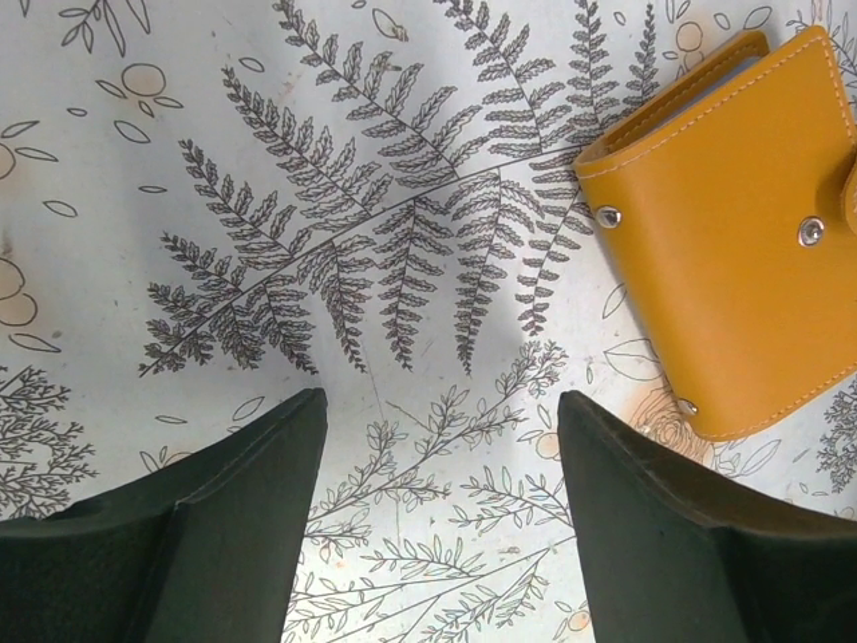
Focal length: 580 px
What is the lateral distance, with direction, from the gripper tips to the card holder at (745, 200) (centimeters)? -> Around 8.3cm right.
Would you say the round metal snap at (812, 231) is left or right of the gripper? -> Should be right.
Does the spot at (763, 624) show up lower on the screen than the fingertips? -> Yes.
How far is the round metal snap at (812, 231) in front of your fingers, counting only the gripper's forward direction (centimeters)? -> 4.6cm forward.
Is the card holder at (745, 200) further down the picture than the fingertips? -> No.
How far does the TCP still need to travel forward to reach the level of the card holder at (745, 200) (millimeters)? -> About 46mm along the axis.
